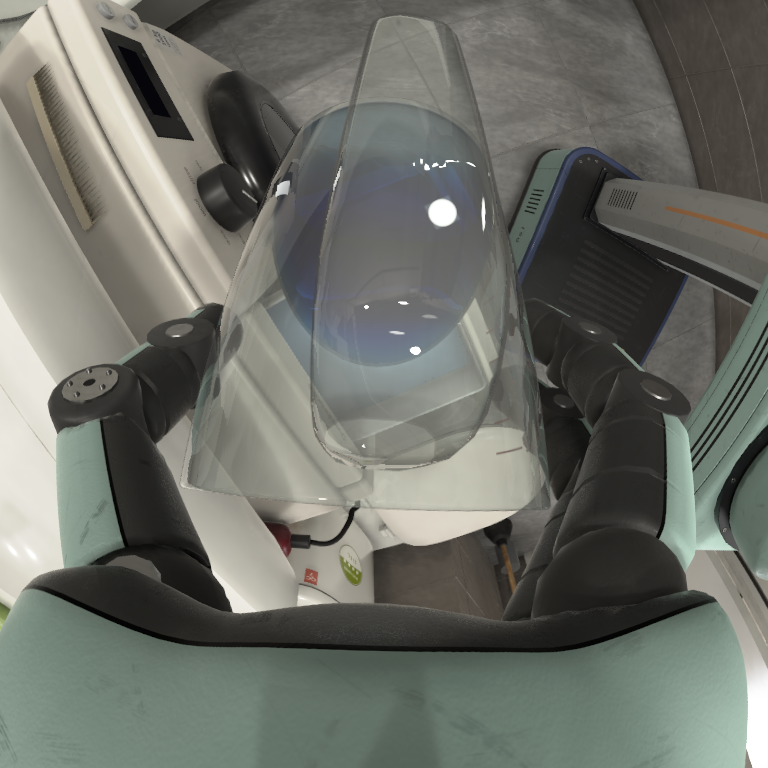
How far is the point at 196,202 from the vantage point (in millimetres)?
264

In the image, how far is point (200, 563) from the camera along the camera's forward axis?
6.3cm

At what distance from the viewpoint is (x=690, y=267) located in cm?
58.5

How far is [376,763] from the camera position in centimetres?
1.7

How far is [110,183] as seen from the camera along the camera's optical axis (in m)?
0.226

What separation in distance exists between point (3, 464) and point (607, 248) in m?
1.127

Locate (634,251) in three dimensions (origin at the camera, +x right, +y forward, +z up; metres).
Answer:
(0.619, 0.796, 0.328)

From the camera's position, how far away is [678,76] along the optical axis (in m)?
0.683

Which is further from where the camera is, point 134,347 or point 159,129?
point 159,129

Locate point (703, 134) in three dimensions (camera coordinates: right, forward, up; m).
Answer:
(0.979, 0.741, 0.764)

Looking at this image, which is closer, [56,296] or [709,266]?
[56,296]

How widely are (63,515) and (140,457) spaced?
2.1 cm

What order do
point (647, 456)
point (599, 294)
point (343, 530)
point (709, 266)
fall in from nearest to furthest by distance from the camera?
1. point (647, 456)
2. point (343, 530)
3. point (709, 266)
4. point (599, 294)

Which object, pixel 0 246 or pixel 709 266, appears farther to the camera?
pixel 709 266

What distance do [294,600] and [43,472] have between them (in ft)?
0.793

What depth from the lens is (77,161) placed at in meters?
0.212

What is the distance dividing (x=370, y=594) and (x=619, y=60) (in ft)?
5.553

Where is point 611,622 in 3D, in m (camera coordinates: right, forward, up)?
(0.025, 0.033, -0.027)

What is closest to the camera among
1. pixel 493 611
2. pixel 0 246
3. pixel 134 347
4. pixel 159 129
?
pixel 0 246

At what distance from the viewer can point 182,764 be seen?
1.6cm

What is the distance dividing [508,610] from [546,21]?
4.300 feet

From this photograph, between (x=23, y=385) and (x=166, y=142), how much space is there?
22.8 cm

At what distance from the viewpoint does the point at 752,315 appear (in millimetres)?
246
